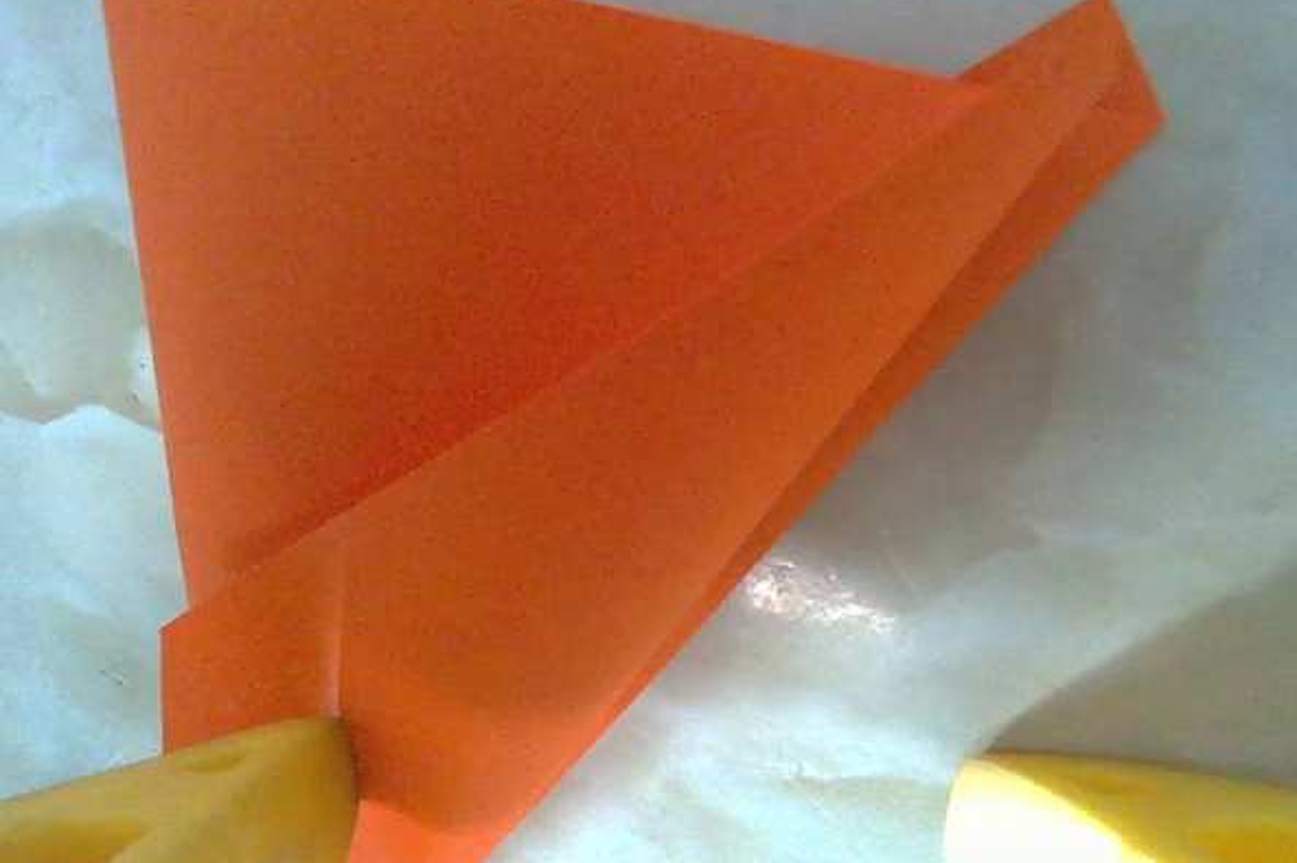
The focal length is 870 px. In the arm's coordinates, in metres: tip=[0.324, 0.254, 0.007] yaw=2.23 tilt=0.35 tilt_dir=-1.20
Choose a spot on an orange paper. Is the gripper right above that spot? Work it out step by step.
Orange paper: at (537, 288)
Going straight down, the gripper lands at: (713, 746)
Error right in the image ≈ -0.014 m
Error up in the image ≈ 0.051 m
Image right, in the arm's axes = (cos(yaw), sin(yaw)) = (cos(2.23), sin(2.23)) = (-0.612, 0.790)
Image up, in the arm's axes = (-sin(yaw), cos(yaw)) = (-0.790, -0.612)
Move = error right × image right + error up × image up = -0.014 × (-0.612, 0.790) + 0.051 × (-0.790, -0.612) = (-0.032, -0.042) m
Goal = tip + move = (0.324, 0.254) + (-0.032, -0.042) = (0.292, 0.212) m
Distance to move = √((-0.032)² + (-0.042)²) = 0.053 m
Lined up (within 0.02 m)? 0.053 ≥ 0.02, so no
